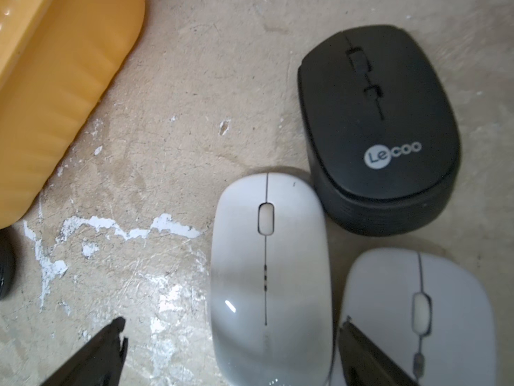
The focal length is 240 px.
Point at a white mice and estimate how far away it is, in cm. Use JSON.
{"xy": [271, 311], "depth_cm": 11.0}
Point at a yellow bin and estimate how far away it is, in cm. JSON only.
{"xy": [61, 39], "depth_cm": 13.5}
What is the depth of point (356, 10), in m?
0.134
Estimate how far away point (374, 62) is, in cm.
10.7
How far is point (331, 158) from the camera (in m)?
0.107
